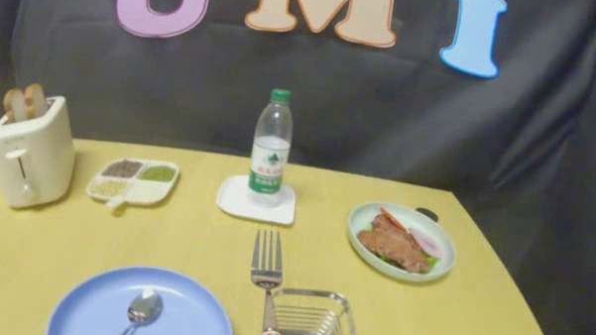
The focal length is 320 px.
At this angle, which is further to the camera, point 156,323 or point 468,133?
point 468,133

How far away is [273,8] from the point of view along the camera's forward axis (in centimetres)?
63.7

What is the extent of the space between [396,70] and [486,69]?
0.24m

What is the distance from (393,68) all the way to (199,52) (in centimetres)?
43.4

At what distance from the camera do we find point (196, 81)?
2.322 feet

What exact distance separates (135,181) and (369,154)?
53.4 centimetres

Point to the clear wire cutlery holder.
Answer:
(317, 326)

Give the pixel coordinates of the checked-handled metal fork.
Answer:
(266, 270)

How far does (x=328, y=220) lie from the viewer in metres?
0.55

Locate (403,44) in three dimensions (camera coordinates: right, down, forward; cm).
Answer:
(23.9, -33.4, 67.2)

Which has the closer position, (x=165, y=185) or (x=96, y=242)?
(x=96, y=242)

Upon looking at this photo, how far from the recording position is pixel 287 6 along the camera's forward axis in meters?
0.64

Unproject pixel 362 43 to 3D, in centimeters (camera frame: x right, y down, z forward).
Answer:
(14.5, -32.6, 67.5)

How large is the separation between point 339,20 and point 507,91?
460 millimetres

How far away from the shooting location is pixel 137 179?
0.53 metres

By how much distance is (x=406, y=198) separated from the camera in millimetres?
691

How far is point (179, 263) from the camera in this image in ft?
1.26

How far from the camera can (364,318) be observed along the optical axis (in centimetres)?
34.2
